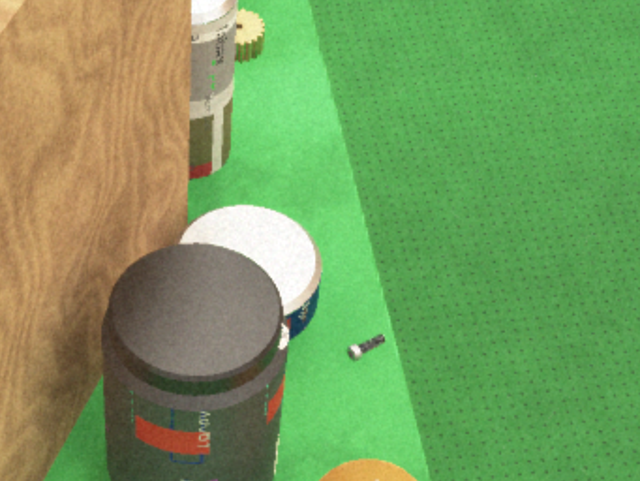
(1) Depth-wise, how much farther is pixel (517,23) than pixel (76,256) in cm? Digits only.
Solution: 133.0
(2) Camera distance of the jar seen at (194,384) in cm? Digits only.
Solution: 74.8
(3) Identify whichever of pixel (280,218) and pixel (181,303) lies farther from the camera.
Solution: pixel (280,218)
